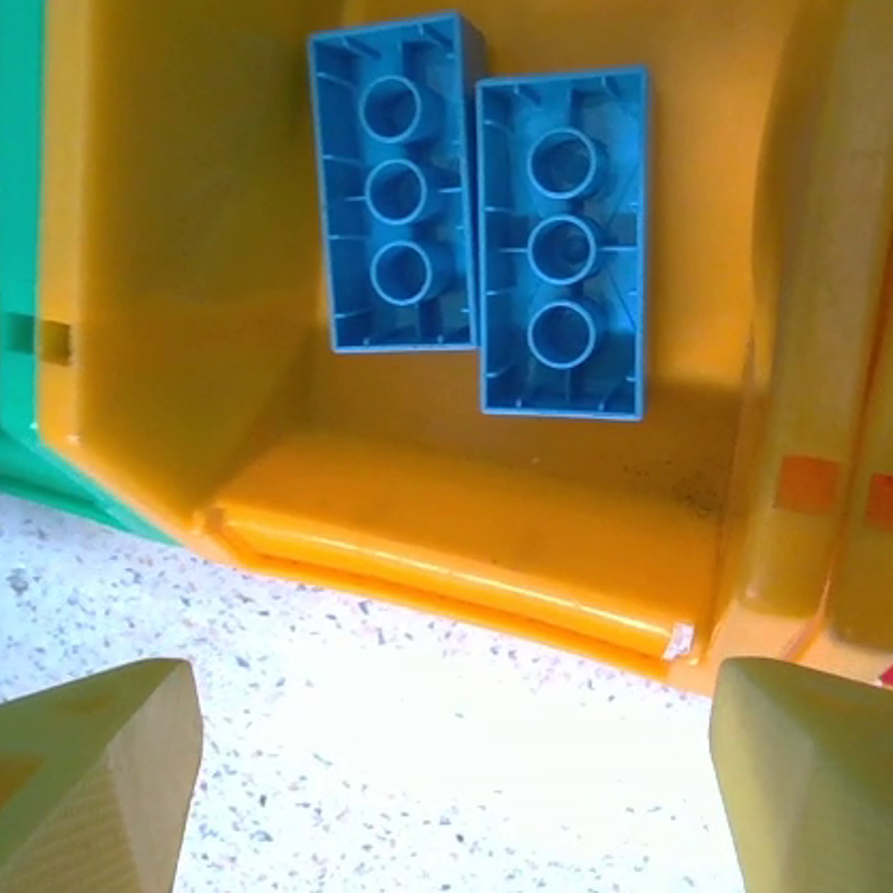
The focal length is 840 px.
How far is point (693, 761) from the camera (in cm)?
19.2
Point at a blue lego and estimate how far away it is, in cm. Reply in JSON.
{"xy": [392, 82], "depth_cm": 16.3}
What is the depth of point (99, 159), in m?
0.129
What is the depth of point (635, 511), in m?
0.176
